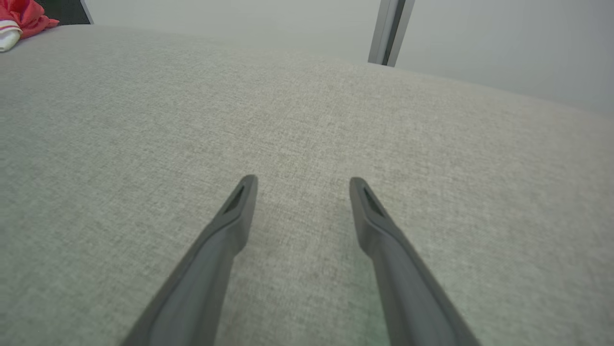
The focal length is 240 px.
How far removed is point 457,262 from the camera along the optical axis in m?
0.10

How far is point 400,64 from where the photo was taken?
536mm

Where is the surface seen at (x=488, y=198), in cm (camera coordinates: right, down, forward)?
(9.7, 1.5, 12.3)

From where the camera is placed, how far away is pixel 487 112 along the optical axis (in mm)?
199

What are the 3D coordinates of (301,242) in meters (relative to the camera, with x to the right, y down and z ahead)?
(-0.002, 0.031, 0.100)

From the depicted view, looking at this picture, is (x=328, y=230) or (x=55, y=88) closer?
(x=328, y=230)

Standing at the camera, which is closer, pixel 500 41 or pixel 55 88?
pixel 55 88

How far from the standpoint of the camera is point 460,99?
216 mm

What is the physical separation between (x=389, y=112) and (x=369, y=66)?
0.390 ft

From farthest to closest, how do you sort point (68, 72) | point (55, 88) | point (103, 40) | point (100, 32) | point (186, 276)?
point (100, 32) > point (103, 40) > point (68, 72) > point (55, 88) > point (186, 276)

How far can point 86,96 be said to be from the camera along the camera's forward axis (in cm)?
17.8

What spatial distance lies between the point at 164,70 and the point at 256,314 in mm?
229

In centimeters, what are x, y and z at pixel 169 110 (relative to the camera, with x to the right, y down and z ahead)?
(-9.8, -4.3, 16.7)

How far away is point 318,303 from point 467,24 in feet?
1.91

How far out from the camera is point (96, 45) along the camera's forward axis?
0.907 feet

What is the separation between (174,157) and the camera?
0.13m

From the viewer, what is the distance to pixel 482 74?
488 millimetres

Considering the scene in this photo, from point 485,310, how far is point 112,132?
0.704ft

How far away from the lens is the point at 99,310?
0.08 meters

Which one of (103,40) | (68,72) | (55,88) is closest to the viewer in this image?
(55,88)

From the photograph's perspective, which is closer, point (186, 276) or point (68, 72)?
point (186, 276)

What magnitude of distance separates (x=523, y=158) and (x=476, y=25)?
0.44m

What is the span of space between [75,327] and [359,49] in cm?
61.4
